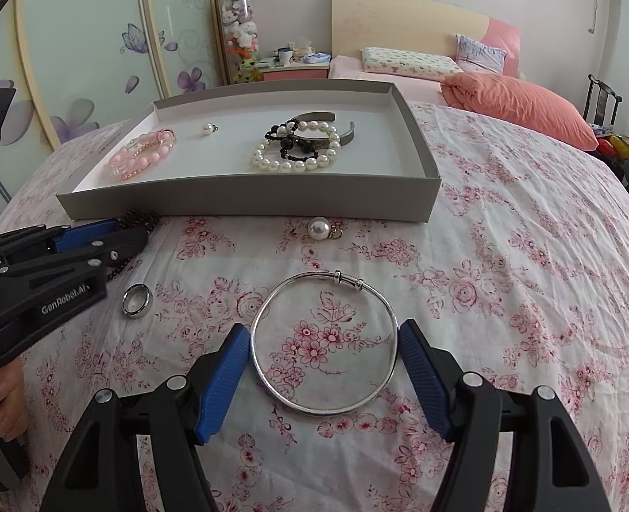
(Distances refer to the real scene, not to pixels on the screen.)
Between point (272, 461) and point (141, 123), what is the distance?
0.384 m

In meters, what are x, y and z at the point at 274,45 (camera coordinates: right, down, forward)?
(-0.322, -1.590, 1.603)

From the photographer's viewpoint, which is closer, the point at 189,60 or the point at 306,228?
the point at 306,228

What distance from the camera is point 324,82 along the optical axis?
0.272 meters

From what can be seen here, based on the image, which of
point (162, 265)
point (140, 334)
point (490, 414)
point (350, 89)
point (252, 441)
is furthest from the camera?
point (350, 89)

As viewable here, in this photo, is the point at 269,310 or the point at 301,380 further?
the point at 269,310

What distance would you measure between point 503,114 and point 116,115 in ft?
5.366

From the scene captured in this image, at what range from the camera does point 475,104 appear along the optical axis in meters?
0.776

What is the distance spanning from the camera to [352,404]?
0.333 feet

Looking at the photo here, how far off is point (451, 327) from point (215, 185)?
0.495 ft

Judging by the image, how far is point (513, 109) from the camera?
71.1 centimetres

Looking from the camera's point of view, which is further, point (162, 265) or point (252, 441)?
point (162, 265)

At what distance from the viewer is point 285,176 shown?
0.468 ft

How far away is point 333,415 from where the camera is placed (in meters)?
0.099

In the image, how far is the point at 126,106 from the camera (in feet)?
3.088

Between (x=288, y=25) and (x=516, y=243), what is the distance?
218.1cm

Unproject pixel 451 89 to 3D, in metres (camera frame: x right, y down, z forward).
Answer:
(0.684, -0.843, 1.066)

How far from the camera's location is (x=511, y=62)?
127.1 centimetres

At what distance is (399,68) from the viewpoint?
1278 mm

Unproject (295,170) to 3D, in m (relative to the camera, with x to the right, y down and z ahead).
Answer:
(-0.014, -0.062, 0.194)

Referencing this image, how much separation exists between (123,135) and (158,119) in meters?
0.071

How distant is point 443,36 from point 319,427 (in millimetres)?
2241

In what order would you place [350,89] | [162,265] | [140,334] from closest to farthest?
[140,334]
[162,265]
[350,89]
